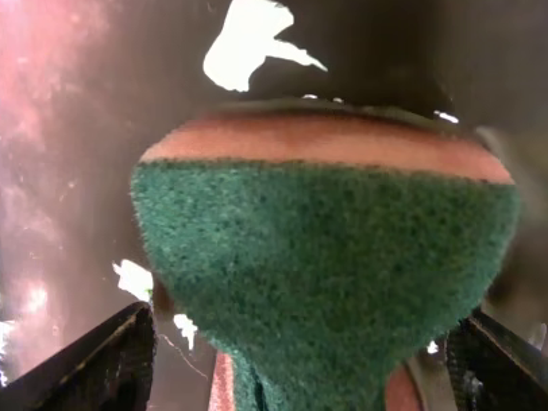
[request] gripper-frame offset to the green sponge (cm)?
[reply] right 0.4 cm, up 3.4 cm, back 2.2 cm
